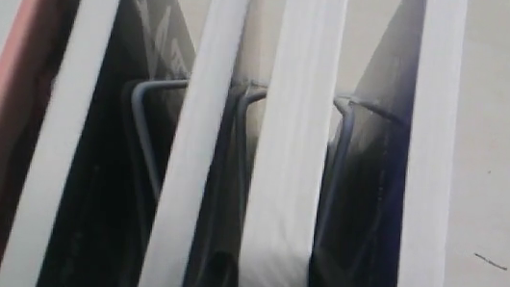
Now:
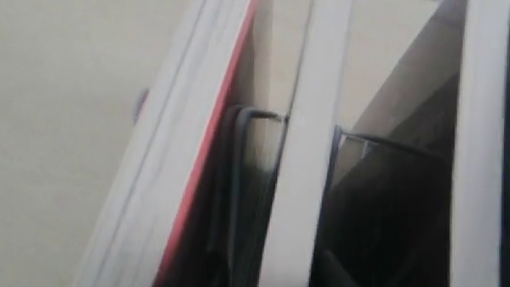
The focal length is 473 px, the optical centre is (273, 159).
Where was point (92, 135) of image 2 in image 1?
hidden
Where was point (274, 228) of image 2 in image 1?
[33, 177]
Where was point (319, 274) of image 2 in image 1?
on the gripper
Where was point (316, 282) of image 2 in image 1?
on the gripper
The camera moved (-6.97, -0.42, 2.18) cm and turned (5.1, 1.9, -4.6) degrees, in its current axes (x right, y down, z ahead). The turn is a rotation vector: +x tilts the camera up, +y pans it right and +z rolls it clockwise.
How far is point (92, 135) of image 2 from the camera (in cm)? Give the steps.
Same point in image 1: hidden, so can't triangulate
Estimated depth ≈ 34.2 cm
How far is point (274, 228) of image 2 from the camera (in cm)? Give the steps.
Same point in image 1: (33, 177)
Lens distortion: small
With the camera's turn undone = (33, 177) rotated by (-5.1, -1.9, 4.6) degrees = (9, 200)
Shift in x = 9 − 274 = -265 px
Pixels from centre = 9 − 273 = -264 px
Depth = (focal length × move right − pixels from centre × move ahead) / shift = (473 × (-6.97) − (-264) × 2.18) / (-265) = (-3296.81 − (-575.52)) / (-265) = -2721.29 / (-265) = 10.3 cm
